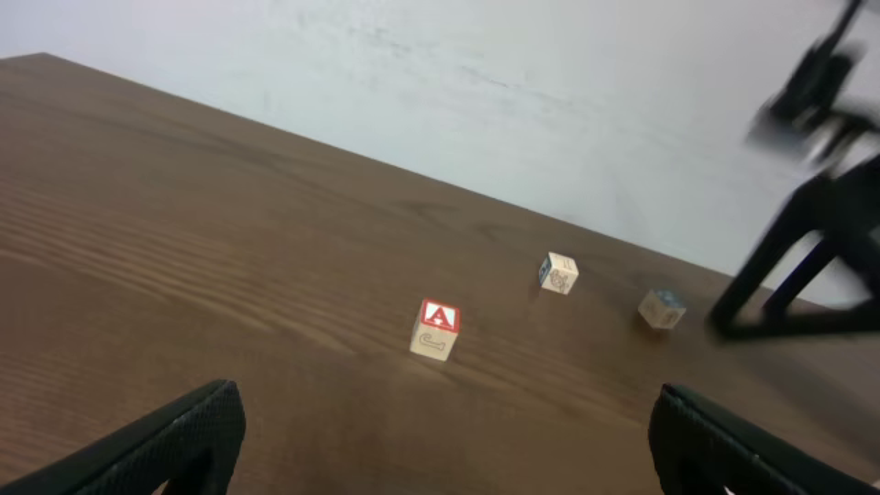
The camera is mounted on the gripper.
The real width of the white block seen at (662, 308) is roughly 42 millimeters.
